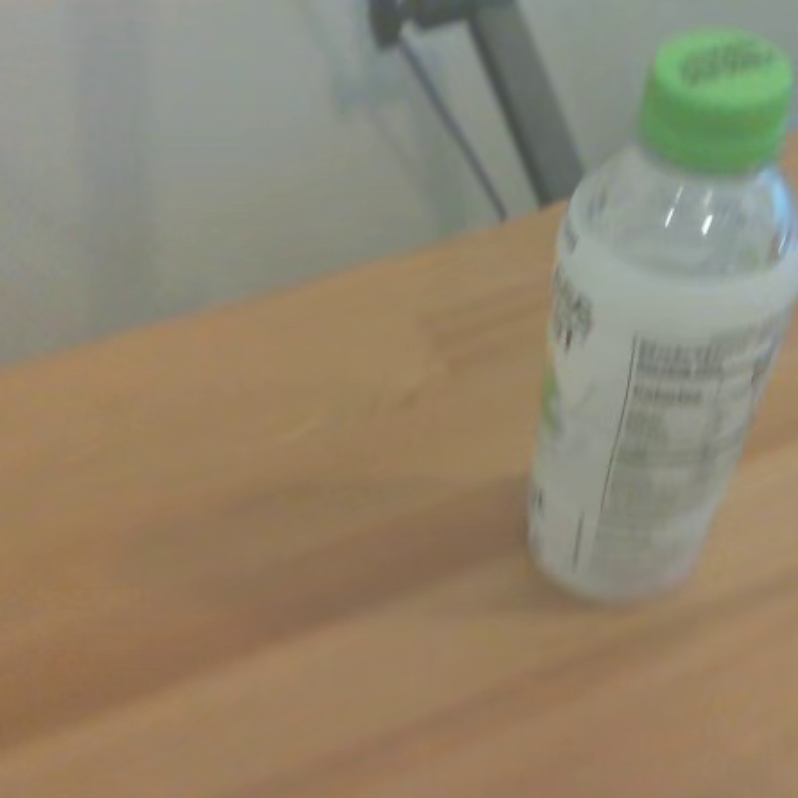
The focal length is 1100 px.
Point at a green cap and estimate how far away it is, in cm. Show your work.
Location: (718, 94)
Edge pixels: (645, 89), (787, 111)
Size in the image = √((787 − 645)² + (111 − 89)²) = 144 px
Physical size ≈ 3.2 cm
Distance from the camera = focal length × physical size ÷ size in the image = 1100 × 3.2 ÷ 144 = 24.4 cm
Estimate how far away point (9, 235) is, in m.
0.81
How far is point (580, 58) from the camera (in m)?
0.89
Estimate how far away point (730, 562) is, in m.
0.38
